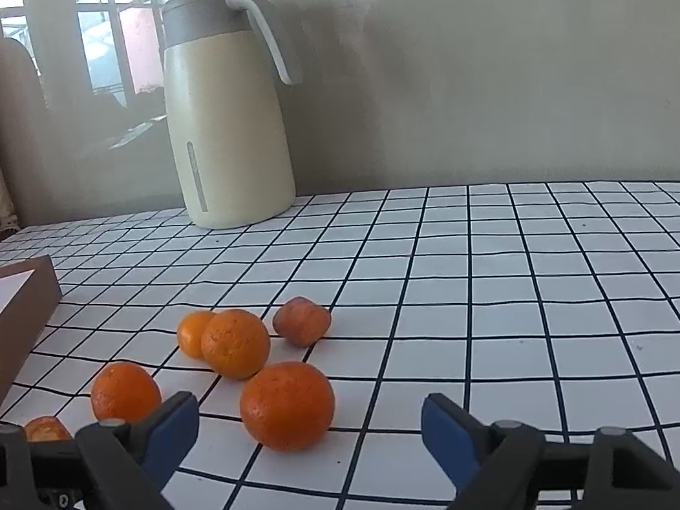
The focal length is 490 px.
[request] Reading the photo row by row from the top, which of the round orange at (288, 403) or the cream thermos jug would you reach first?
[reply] the cream thermos jug
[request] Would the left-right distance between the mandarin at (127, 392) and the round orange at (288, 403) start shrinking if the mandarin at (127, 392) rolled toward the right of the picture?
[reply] yes
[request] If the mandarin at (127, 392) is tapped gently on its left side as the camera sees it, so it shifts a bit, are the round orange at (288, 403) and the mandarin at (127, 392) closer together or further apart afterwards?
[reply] closer together
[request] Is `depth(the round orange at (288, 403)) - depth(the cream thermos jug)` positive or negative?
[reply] negative
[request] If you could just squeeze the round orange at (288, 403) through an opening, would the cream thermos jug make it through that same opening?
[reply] no
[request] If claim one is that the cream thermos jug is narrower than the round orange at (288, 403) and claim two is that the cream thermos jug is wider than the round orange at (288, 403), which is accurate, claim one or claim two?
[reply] claim two
